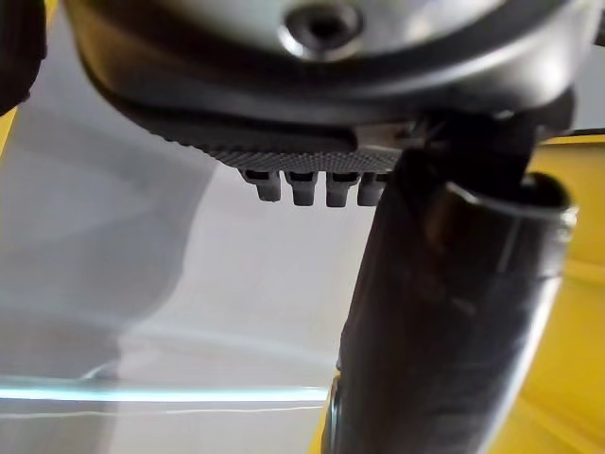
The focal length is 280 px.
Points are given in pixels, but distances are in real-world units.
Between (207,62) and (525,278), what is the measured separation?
2.45 inches

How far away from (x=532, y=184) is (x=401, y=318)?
0.030m

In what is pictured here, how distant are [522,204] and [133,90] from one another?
6.8 cm

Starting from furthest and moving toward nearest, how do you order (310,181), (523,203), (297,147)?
1. (310,181)
2. (297,147)
3. (523,203)

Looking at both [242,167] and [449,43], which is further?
[242,167]

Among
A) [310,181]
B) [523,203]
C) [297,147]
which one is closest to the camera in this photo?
[523,203]

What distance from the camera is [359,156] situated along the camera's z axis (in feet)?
0.205

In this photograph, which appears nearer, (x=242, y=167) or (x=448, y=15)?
(x=448, y=15)

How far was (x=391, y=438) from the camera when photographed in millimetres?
61

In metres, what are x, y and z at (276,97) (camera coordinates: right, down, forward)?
(-0.007, -0.027, 0.051)

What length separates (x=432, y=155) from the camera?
1.89 inches

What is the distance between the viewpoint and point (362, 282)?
59 millimetres

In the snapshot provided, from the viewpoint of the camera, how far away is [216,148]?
0.218ft

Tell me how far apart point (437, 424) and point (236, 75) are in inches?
2.97

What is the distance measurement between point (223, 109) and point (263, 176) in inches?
2.37

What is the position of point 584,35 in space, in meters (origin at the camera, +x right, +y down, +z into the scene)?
(0.042, -0.032, 0.042)

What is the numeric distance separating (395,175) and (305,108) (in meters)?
0.021

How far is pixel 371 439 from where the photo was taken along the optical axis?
6.6 cm

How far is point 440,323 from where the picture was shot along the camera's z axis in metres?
0.047

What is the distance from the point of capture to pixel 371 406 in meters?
0.061

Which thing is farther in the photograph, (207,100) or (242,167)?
(242,167)

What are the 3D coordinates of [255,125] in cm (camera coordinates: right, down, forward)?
(-1.2, -2.4, 5.7)

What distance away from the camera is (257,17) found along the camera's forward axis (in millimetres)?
44
